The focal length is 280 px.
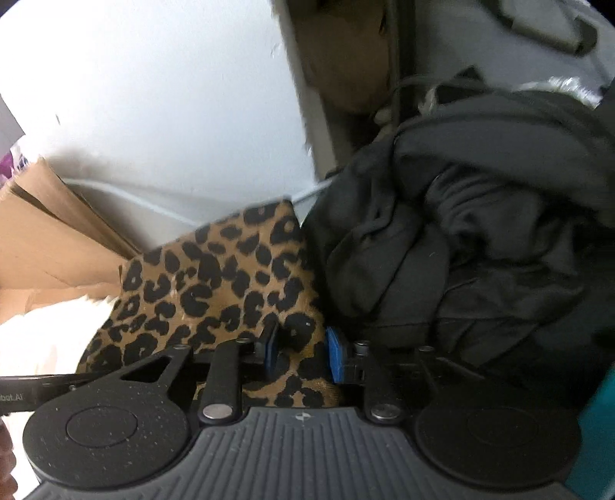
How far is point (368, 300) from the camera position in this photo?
0.601 ft

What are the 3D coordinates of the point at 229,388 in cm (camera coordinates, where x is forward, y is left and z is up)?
(6.5, 1.8, -3.3)

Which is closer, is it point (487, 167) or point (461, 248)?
point (487, 167)

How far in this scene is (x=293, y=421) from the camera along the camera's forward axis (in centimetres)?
5.6

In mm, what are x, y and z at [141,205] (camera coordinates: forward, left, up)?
(235, 152, 51)

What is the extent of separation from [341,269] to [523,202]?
0.417 ft

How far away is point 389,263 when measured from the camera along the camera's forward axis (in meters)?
0.18

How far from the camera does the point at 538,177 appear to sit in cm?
9.1

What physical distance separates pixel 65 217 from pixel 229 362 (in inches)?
9.25

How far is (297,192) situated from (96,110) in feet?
0.61

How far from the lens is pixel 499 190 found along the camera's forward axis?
0.362ft

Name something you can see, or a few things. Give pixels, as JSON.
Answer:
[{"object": "cloth", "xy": [215, 292]}]

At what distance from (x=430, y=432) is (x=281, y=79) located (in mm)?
195

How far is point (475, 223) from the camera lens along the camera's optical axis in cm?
12.2

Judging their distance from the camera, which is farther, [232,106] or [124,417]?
[232,106]

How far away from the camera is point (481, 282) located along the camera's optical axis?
0.13 meters

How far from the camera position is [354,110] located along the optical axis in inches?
16.44

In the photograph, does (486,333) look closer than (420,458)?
No
